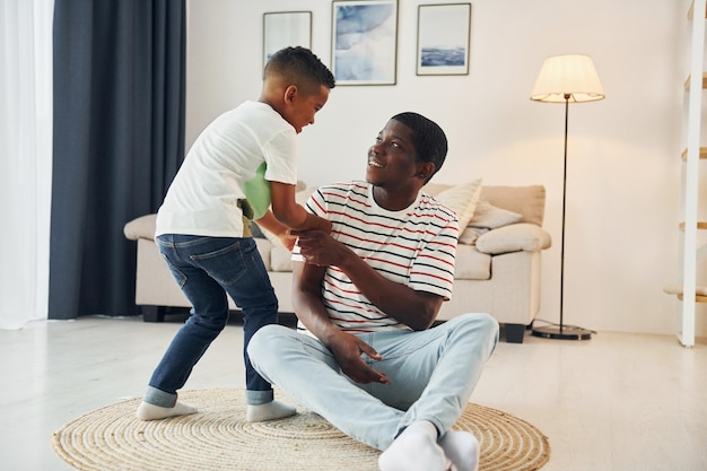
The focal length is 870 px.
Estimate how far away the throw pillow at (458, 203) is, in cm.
423.4
